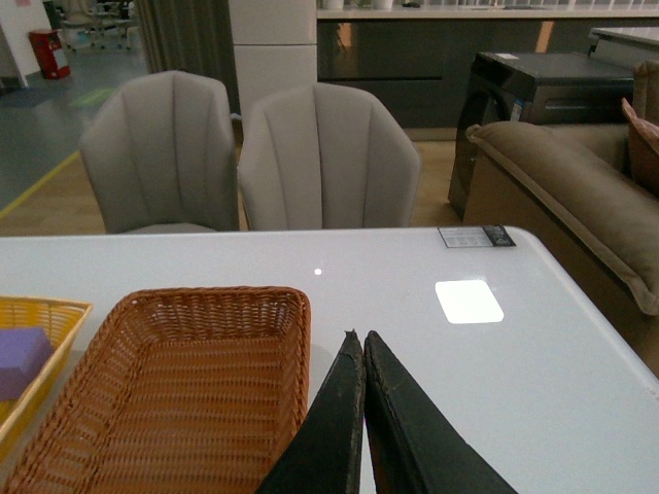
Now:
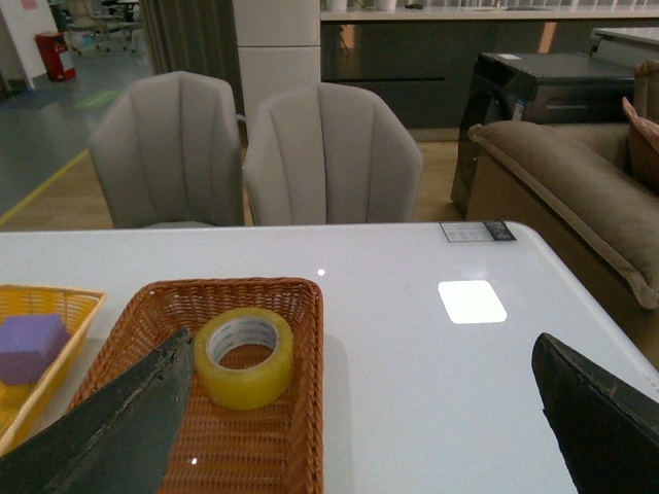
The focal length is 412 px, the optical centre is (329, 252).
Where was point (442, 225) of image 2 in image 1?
[440, 230]
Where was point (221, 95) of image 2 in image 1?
[215, 95]
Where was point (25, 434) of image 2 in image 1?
[5, 454]
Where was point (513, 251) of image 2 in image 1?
[512, 257]
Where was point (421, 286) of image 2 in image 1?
[419, 294]
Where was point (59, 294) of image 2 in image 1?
[43, 305]
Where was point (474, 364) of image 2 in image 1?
[473, 378]
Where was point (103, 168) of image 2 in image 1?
[94, 169]
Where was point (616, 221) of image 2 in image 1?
[616, 225]
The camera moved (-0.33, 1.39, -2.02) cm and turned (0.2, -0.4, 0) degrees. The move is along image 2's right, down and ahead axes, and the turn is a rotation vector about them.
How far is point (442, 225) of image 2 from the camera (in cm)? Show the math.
In image 1: (440, 230)
Lens distortion: small
With the camera's turn undone = (440, 230) rotated by (-0.2, 0.4, 0) degrees = (443, 231)
Shift in y = 231 − 225 = 6 px, too small to triangulate
Depth by eye ≈ 84.6 cm
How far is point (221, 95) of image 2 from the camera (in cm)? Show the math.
In image 1: (215, 95)
Lens distortion: small
With the camera's turn undone = (215, 95) rotated by (-0.2, 0.4, 0) degrees = (218, 97)
Shift in x = 218 − 221 = -3 px, too small to triangulate
Depth by eye ≈ 106.8 cm
